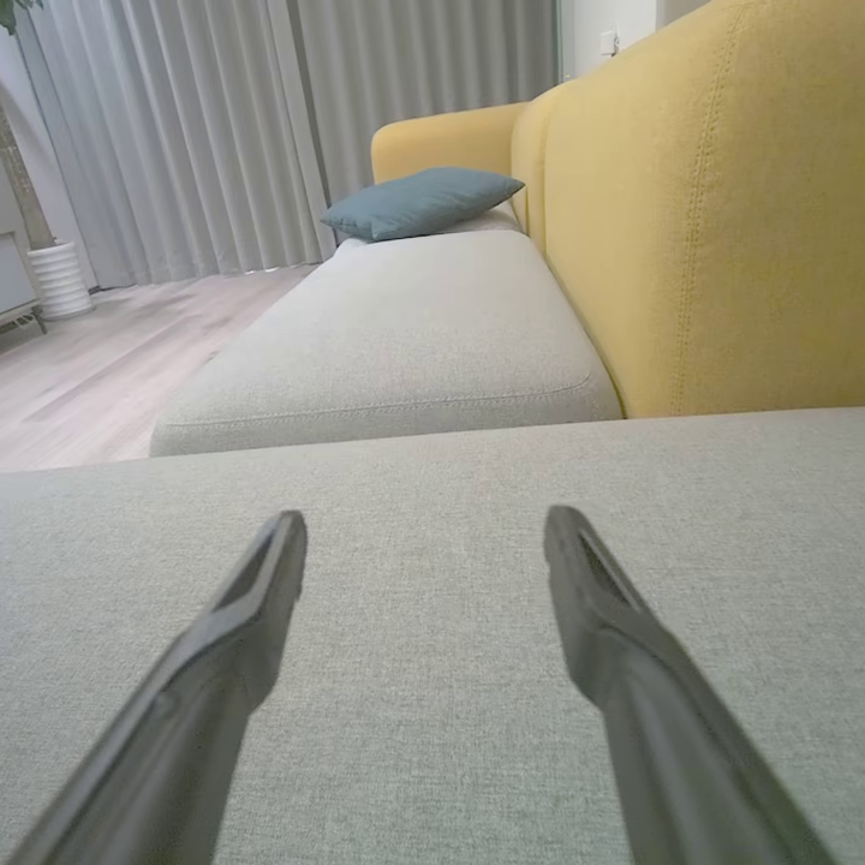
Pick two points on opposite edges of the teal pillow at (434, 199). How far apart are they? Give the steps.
Real span ≈ 53.6 cm
Endpoints: (336, 229), (510, 176)
Span in the image = √((510 − 336)² + (229 − 176)²) = 182 px
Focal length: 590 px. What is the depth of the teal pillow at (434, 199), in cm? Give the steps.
Depth = focal length × real span ÷ span in the image = 590 × 53.6 ÷ 182 = 173.8 cm
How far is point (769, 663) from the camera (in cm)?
23.7
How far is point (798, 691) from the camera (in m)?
0.225
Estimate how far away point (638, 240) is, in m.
0.590
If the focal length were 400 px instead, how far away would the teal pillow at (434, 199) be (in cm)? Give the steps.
Depth = focal length × real span ÷ span in the image = 400 × 53.6 ÷ 182 = 117.8 cm
